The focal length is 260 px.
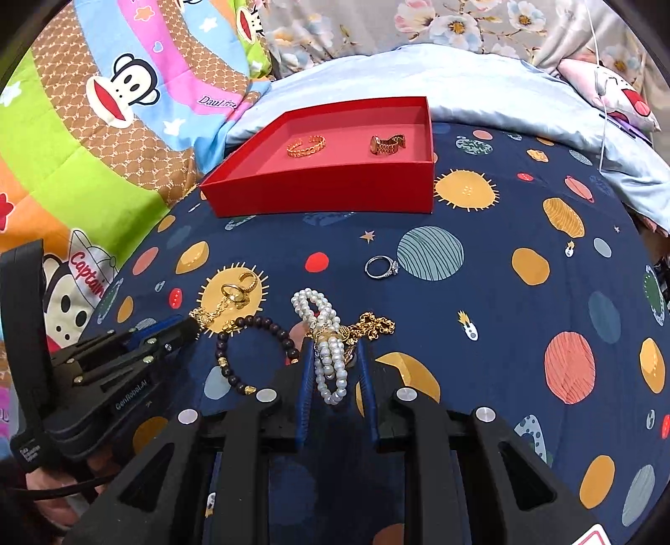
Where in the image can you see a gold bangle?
(306, 147)

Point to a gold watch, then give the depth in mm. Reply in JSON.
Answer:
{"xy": [387, 145], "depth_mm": 283}

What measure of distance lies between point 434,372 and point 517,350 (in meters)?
0.055

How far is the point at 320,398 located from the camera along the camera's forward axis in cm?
13.8

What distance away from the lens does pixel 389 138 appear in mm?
294

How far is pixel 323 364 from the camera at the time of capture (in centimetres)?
11.9

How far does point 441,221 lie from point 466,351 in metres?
0.112

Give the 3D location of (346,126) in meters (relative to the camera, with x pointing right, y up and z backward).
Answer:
(0.016, 0.257, -0.374)

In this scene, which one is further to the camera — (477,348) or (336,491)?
(477,348)

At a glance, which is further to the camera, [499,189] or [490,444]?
[499,189]

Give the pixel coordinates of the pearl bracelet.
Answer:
(329, 344)

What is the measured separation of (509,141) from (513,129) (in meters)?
0.049

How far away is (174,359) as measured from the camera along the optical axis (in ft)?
0.577

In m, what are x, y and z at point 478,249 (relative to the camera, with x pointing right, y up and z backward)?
(0.107, 0.025, -0.174)

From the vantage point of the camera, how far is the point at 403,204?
20.5 cm

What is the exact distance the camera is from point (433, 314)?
0.507 ft

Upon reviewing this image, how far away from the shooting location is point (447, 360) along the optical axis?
13.5 cm

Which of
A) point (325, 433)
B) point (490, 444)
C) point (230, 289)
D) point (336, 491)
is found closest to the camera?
point (490, 444)

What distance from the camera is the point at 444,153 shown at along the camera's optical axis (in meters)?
0.270

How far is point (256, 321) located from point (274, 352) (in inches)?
1.03
